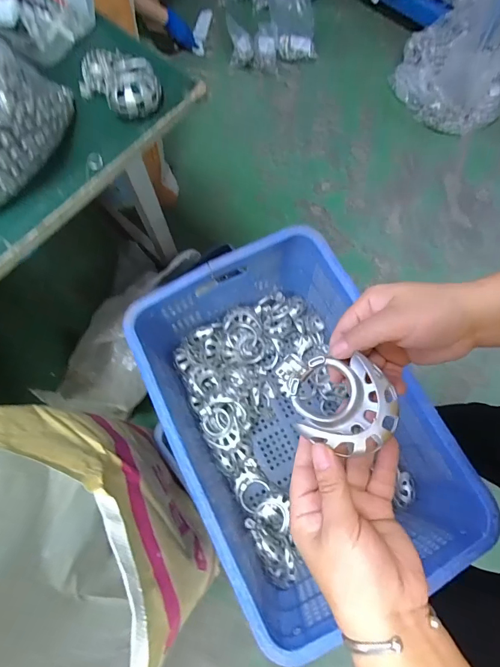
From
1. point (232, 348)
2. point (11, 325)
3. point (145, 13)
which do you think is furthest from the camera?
point (145, 13)

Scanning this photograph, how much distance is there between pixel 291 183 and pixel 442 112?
1.718ft

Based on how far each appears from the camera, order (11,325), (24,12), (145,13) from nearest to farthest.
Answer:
(24,12)
(11,325)
(145,13)

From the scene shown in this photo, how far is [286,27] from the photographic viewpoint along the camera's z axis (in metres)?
1.362

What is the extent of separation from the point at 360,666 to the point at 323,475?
10.0cm

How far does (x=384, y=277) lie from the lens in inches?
45.32

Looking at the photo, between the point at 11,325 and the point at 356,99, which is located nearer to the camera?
the point at 11,325

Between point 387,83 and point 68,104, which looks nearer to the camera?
point 68,104

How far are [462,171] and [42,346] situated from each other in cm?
143.4

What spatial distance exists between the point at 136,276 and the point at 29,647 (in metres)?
0.828

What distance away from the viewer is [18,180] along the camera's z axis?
451 mm

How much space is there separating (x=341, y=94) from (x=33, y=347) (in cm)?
134.1

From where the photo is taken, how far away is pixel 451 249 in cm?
118.8

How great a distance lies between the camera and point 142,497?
1.680 ft

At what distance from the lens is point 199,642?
3.053 ft

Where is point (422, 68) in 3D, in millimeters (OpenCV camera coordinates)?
(553, -852, 1207)

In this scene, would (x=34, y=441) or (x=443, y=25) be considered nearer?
(x=34, y=441)

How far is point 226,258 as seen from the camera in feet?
2.003

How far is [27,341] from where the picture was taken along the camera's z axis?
3.737 feet

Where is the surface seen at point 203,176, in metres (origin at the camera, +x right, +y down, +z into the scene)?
(-0.169, -0.567, 1.361)

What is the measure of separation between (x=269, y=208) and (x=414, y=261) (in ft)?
1.895

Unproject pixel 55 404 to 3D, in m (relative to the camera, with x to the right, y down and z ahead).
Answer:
(-0.485, 0.176, 0.938)

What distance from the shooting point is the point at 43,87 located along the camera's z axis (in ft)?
1.494
